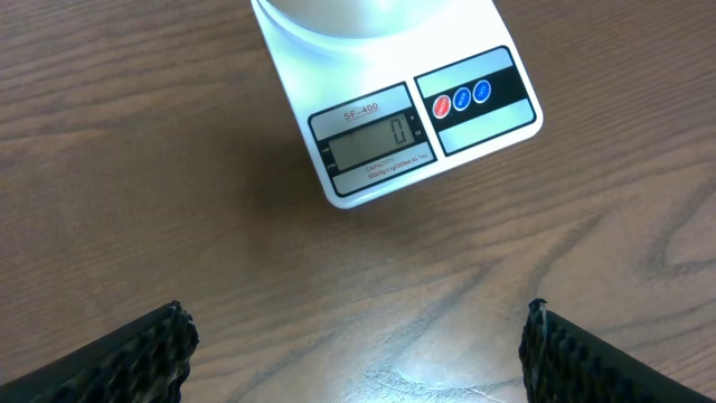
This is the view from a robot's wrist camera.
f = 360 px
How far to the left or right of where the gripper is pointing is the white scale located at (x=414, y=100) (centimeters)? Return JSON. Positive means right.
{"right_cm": 3.4}
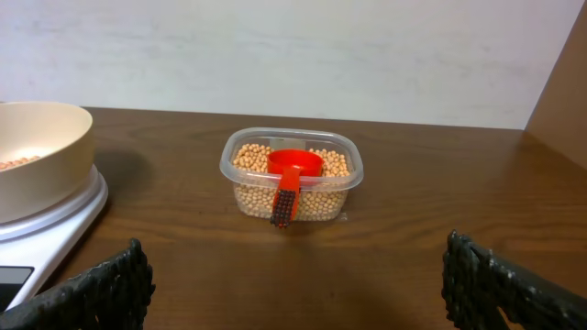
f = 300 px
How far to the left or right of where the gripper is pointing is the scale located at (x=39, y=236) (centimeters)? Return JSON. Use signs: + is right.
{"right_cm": -23.8}
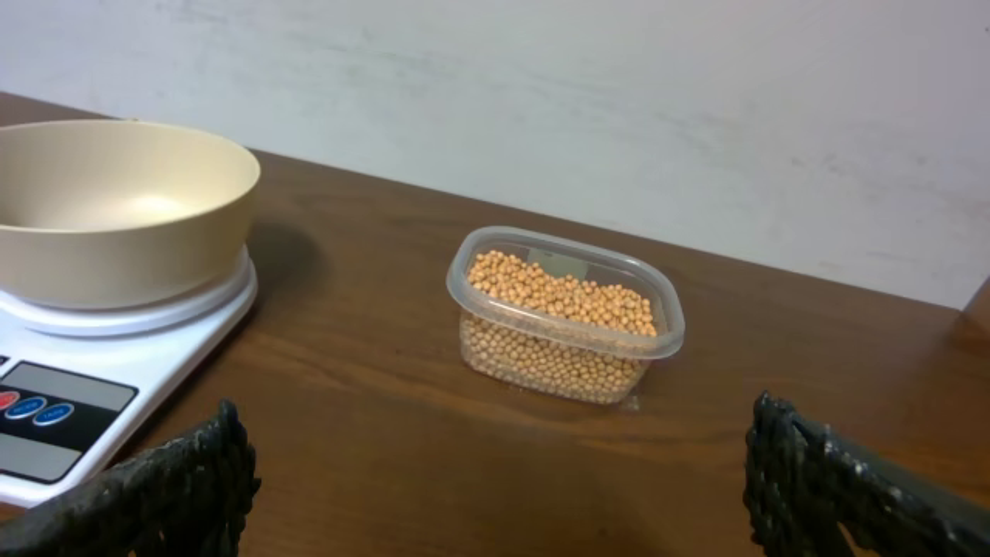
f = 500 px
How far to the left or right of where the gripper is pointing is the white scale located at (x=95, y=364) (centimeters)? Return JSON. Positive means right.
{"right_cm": -21.7}
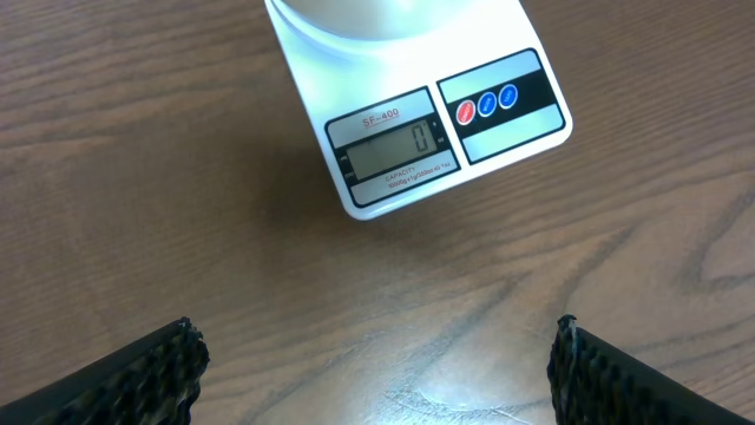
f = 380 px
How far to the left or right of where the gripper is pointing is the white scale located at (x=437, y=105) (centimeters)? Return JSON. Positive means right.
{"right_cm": 3.4}
